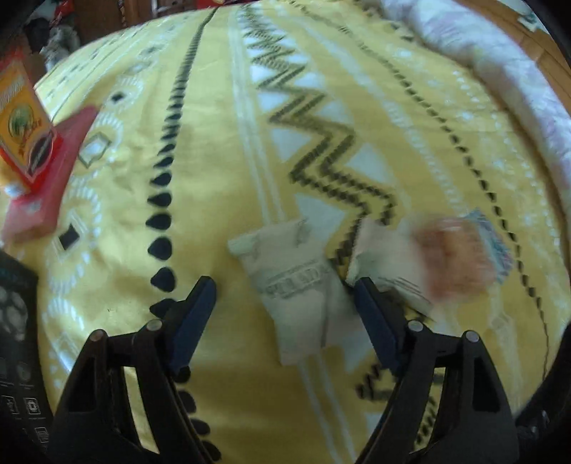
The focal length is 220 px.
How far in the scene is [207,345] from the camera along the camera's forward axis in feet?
0.312

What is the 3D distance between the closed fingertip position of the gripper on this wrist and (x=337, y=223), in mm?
51

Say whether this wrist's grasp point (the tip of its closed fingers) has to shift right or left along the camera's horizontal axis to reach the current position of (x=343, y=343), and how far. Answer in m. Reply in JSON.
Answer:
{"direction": "right", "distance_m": 0.033}

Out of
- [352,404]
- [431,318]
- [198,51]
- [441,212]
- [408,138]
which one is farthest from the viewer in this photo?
[198,51]

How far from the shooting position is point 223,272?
114 mm

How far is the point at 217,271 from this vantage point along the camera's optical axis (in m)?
0.114

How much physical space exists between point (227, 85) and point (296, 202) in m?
0.175

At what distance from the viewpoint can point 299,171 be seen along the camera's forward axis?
15.1 cm

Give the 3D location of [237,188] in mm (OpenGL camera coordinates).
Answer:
(-28, 25, -140)

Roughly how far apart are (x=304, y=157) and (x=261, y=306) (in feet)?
0.358

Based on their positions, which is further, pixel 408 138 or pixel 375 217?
pixel 408 138

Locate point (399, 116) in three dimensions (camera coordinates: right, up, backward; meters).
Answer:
(0.134, 0.126, -0.202)

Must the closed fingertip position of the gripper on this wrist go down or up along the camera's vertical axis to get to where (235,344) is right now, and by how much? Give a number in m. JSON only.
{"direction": "down", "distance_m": 0.024}

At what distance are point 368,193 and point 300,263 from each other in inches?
2.98

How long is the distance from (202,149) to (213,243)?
81 mm

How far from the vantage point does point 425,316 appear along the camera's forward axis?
0.351ft

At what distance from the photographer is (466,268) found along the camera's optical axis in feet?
0.338

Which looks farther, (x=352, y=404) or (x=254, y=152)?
(x=254, y=152)

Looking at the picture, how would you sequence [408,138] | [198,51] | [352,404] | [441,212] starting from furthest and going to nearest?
[198,51], [408,138], [441,212], [352,404]

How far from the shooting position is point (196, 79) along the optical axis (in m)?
0.208

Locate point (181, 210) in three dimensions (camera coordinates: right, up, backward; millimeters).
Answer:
(-63, 11, -128)

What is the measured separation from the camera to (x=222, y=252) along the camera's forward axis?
11.9cm

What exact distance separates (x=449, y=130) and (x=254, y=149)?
0.259 metres

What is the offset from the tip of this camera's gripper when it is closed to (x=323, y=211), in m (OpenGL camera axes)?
(0.027, 0.045, -0.006)

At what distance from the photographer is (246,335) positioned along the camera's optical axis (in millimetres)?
99

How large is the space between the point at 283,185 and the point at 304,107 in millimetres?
103

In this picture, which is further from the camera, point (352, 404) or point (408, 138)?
point (408, 138)
